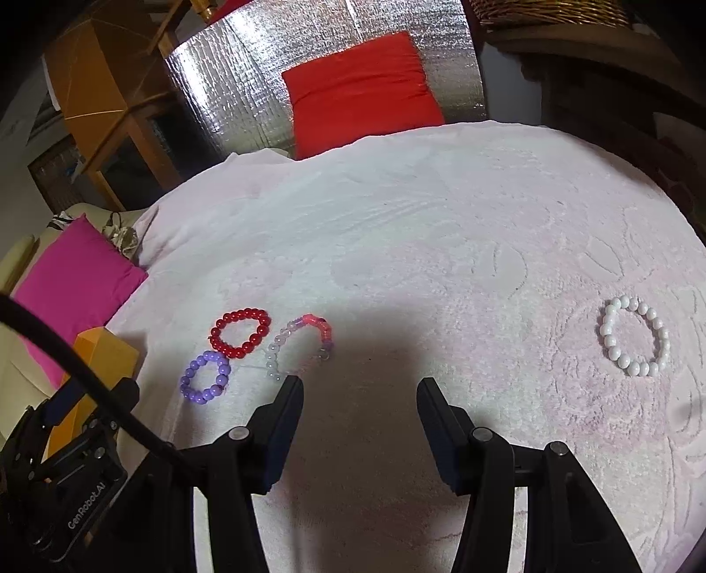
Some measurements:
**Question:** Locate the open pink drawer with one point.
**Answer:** no open pink drawer visible

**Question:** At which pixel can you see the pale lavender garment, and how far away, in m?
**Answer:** no pale lavender garment in view

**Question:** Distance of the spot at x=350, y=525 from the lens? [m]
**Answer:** 0.109

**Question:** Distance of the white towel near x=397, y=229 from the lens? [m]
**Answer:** 0.244

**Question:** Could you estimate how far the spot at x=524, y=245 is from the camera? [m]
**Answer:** 0.189

